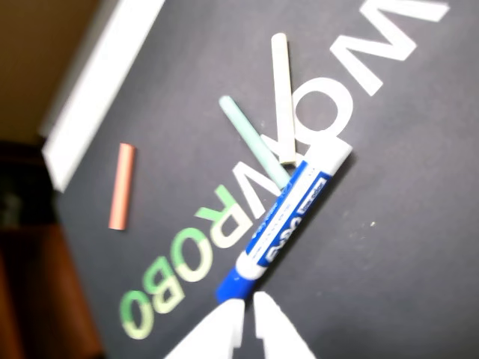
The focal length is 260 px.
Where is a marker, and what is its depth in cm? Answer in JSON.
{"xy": [326, 155], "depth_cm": 12.9}
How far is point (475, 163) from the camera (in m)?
0.11
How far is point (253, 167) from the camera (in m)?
0.17
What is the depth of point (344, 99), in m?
0.14
